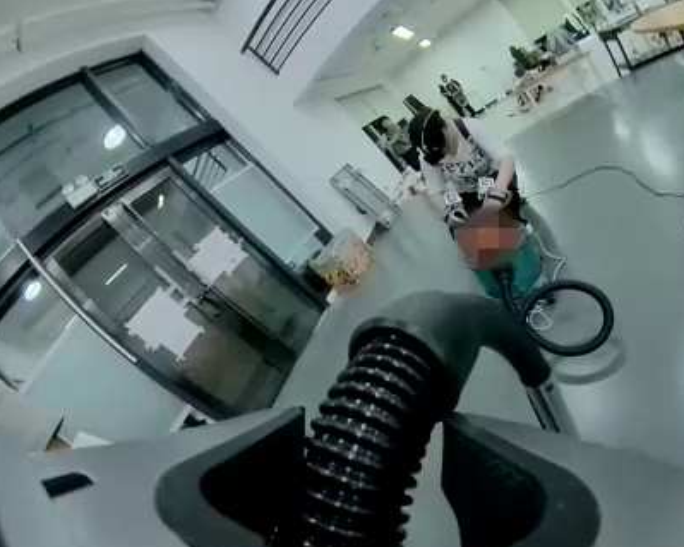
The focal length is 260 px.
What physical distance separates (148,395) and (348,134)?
4.746 meters

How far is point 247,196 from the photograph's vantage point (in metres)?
3.180

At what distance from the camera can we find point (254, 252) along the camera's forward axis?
294.6 centimetres

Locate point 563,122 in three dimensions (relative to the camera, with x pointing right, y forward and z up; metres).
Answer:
(2.365, 2.041, 1.707)

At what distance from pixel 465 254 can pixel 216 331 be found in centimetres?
228.6

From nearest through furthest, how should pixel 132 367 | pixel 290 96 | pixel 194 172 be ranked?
pixel 132 367, pixel 194 172, pixel 290 96

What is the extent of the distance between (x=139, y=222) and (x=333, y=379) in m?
2.370

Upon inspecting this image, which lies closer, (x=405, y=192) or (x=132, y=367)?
(x=132, y=367)

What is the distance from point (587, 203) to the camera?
45.58 inches

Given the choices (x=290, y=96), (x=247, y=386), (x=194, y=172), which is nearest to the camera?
(x=247, y=386)

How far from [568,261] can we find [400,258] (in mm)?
1769

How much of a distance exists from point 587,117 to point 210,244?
4.130m

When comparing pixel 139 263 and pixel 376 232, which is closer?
pixel 139 263

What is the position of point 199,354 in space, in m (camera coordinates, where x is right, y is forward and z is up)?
(-1.329, 2.212, -0.729)

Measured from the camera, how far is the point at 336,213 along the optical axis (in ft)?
11.723

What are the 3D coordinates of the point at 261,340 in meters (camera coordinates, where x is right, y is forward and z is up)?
(-0.849, 2.623, -0.690)

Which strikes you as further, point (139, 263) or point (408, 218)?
point (408, 218)

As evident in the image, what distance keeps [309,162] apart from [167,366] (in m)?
3.040

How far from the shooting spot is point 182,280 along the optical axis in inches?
92.29

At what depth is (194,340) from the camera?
223.1cm

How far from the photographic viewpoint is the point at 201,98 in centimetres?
295.1

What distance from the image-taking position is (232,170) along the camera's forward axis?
3.253 meters

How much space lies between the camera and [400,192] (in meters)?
4.454
